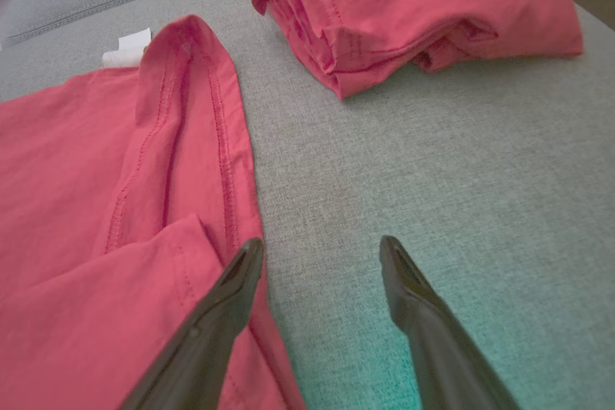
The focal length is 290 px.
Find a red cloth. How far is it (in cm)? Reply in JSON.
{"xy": [358, 31], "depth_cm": 13.2}
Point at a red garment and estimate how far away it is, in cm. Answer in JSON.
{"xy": [101, 212], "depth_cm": 13.2}
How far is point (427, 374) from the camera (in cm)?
6.5
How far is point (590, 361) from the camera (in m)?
0.10
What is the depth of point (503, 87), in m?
0.15
